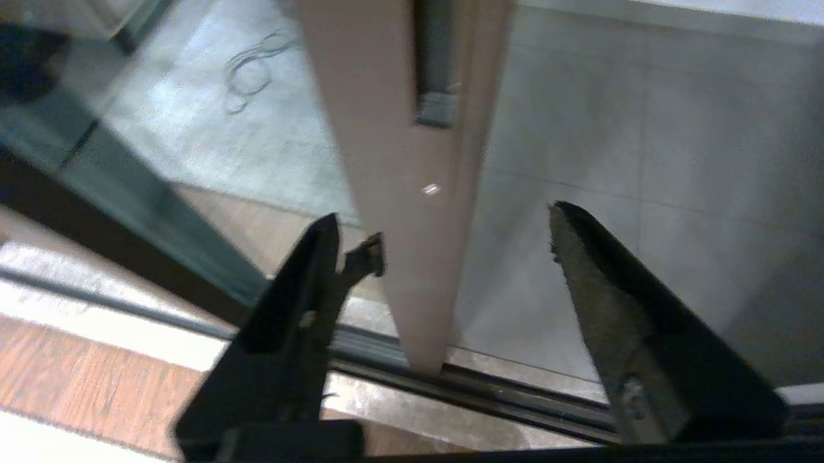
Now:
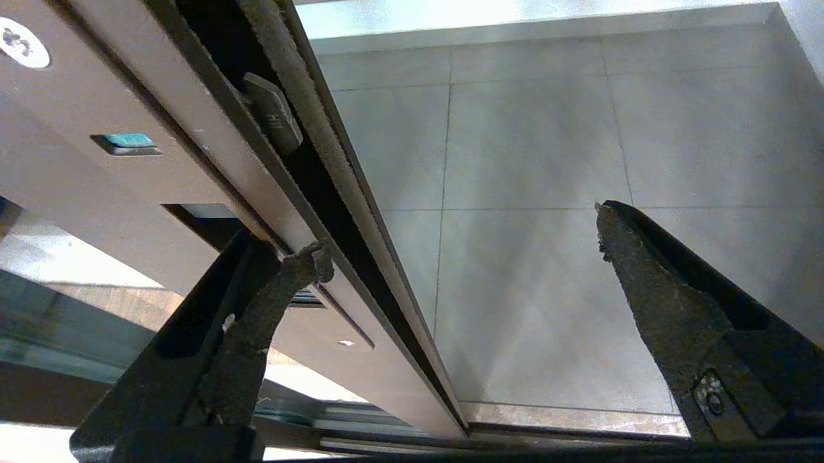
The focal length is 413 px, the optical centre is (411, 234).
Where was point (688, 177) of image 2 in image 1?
[698, 181]
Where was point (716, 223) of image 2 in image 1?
[713, 229]
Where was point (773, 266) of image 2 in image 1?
[754, 278]
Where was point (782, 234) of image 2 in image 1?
[770, 251]
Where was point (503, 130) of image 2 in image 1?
[532, 97]
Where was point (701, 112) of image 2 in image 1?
[725, 122]
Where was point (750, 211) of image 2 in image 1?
[747, 225]
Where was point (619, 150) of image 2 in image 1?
[639, 141]
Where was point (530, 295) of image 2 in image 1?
[524, 259]
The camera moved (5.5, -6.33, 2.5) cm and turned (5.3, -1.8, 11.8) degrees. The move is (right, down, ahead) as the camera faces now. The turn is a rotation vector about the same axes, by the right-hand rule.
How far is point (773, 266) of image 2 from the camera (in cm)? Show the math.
In image 1: (754, 278)
Lens distortion: too large to triangulate
Depth by eye ≈ 110.1 cm
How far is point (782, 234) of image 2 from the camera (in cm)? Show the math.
In image 1: (770, 251)
Lens distortion: too large to triangulate
Depth by eye ≈ 113.0 cm
